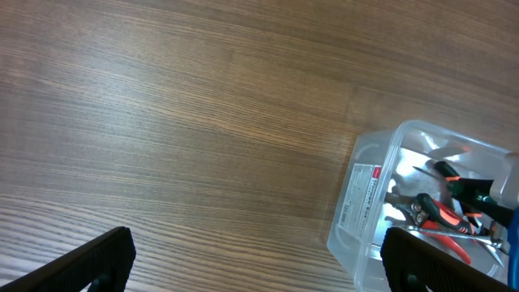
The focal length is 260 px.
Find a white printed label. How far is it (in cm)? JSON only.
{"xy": [365, 177], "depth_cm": 29.0}
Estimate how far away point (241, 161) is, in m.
0.33
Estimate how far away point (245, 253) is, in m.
0.33
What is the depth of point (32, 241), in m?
0.29
